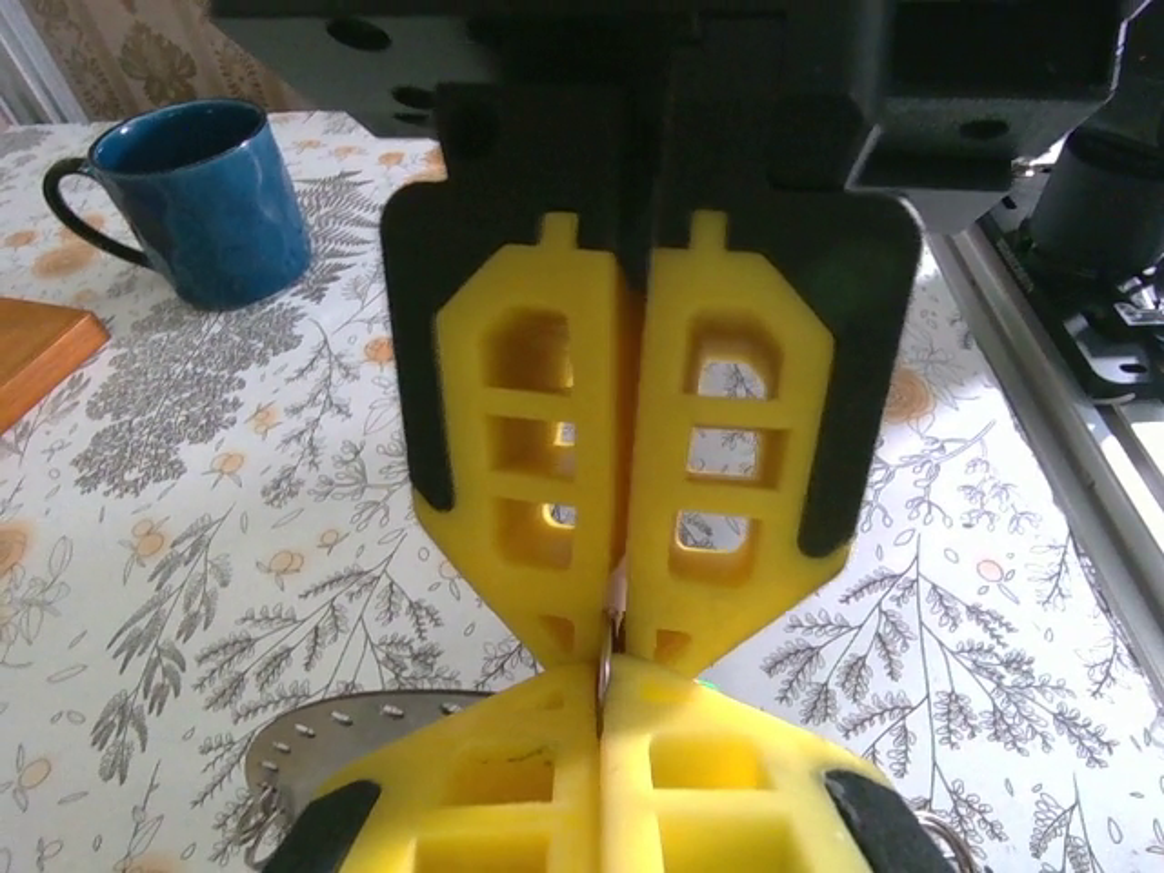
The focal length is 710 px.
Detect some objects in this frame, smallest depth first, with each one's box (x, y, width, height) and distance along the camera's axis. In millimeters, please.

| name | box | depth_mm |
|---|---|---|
| blue mug | [42, 98, 269, 211] | 345 |
| wooden cutting board | [0, 298, 109, 135] | 360 |

